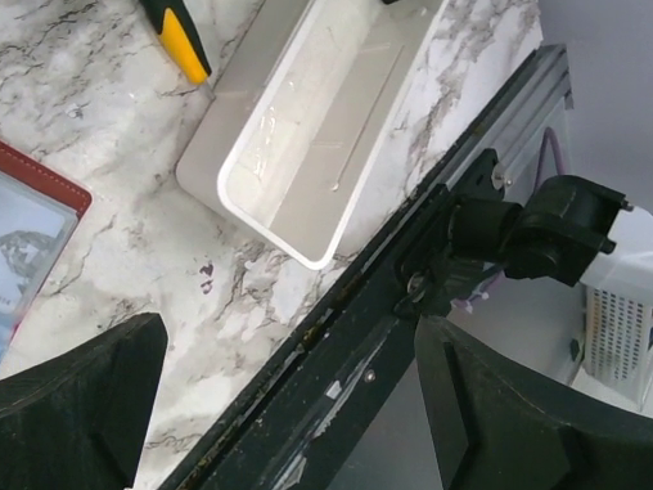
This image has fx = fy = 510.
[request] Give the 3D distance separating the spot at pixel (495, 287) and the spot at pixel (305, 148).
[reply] It comes to 14.3 inches.
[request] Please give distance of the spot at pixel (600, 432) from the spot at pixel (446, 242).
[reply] They're about 17.8 inches apart.
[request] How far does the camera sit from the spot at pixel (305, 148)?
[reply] It's 14.5 inches away.
